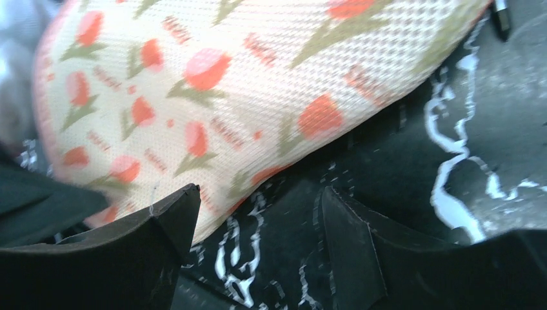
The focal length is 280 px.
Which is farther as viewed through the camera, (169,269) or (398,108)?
(398,108)

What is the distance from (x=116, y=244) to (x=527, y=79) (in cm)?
16.4

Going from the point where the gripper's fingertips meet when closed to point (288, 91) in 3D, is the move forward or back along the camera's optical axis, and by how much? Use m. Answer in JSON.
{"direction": "back", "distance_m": 0.021}

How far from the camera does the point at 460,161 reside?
0.13 meters

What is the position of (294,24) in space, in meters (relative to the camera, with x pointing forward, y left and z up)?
(0.125, -0.009, 0.060)

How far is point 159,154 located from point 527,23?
8.19 inches

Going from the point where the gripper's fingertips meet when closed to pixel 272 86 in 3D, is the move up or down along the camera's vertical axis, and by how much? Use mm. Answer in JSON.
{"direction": "up", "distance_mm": 51}

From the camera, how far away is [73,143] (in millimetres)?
220

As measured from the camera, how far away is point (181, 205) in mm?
119

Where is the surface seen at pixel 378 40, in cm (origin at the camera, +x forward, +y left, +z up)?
(10.3, -3.9, 4.4)

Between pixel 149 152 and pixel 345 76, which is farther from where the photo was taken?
pixel 149 152

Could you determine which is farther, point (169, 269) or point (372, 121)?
point (372, 121)

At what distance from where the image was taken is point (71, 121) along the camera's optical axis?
0.22m

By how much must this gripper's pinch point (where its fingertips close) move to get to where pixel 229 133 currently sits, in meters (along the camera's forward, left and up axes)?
(0.005, 0.016, 0.031)

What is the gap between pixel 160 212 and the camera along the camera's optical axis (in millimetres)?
100

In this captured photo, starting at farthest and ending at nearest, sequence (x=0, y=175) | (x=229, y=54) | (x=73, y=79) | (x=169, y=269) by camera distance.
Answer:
(x=73, y=79) → (x=0, y=175) → (x=229, y=54) → (x=169, y=269)

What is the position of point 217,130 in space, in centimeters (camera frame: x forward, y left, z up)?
(15.8, 3.2, 1.6)

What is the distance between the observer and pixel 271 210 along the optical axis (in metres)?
0.19

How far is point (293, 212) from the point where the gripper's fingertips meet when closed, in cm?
4.5

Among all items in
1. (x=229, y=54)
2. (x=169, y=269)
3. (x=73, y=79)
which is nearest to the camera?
(x=169, y=269)

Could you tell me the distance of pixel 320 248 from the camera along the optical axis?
0.17 metres

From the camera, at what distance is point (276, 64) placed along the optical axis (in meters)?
0.13

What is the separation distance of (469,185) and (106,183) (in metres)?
0.24

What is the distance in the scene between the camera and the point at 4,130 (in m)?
0.27

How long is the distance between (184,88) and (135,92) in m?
0.05

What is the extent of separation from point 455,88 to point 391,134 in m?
0.04

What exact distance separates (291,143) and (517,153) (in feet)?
0.33
